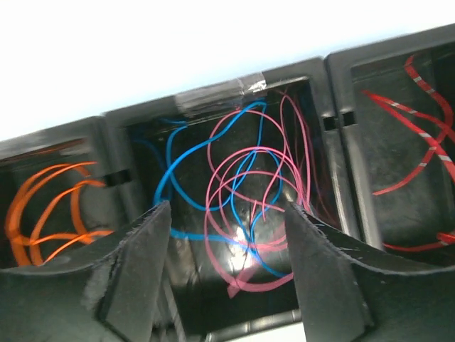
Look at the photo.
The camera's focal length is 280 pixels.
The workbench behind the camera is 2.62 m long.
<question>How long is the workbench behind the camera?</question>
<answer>2.62 m</answer>
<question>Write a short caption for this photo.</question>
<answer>Colourful, tangled strands sorted into black bins beneath a robot gripper.</answer>
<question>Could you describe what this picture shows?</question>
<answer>Two dark gripper fingers are held over a row of black bins, with loosely coiled blue and pink strands in the middle one, orange strands on the left and red ones with white markings on the right.</answer>
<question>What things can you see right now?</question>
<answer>I can see black bins holding orange, blue, pink and red cable-like strands, a pale surface, and my two dark gripper fingers.</answer>
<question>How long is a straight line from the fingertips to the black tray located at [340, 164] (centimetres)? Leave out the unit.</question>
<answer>6.5</answer>
